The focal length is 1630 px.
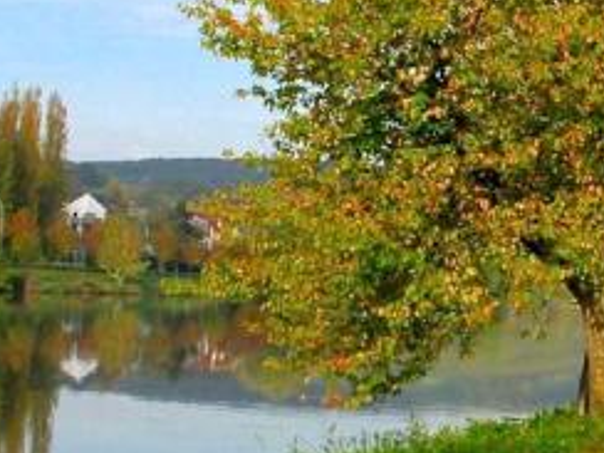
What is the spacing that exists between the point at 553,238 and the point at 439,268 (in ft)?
4.63

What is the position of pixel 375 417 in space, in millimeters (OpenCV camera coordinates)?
(1321, 3444, 29483)

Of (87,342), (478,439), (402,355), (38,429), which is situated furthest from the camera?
(87,342)

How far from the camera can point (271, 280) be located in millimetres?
20285

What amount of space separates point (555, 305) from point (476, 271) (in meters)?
5.54

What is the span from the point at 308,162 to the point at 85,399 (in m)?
15.4

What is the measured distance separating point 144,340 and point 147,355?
33.0 feet

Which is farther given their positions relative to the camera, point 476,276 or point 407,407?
point 407,407

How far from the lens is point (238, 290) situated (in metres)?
20.5

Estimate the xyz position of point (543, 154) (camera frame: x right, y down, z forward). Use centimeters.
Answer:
(283, -84, 1910)

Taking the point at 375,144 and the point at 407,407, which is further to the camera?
the point at 407,407

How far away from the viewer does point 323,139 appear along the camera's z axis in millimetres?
19326

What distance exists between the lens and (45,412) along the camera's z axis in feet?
101

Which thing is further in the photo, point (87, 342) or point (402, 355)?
point (87, 342)

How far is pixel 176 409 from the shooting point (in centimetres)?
3170

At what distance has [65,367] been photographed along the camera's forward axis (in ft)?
142

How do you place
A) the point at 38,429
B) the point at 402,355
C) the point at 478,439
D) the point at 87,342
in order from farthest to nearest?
the point at 87,342
the point at 38,429
the point at 402,355
the point at 478,439

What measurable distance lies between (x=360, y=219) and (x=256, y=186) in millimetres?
2020

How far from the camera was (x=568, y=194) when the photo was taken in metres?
18.8

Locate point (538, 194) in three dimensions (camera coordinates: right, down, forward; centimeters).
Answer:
(281, -38, 1932)

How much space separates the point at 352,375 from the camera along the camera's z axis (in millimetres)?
20026

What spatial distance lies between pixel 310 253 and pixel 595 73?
164 inches

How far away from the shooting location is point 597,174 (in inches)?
741
